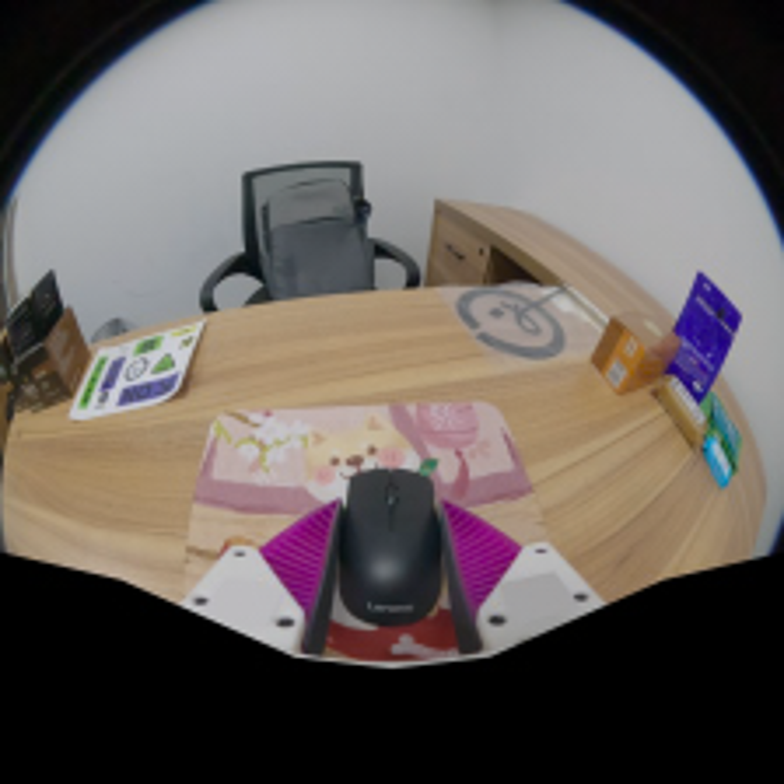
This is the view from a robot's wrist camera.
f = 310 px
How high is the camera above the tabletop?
Around 19.8 centimeters

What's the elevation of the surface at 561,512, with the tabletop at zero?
Around 0.0 centimeters

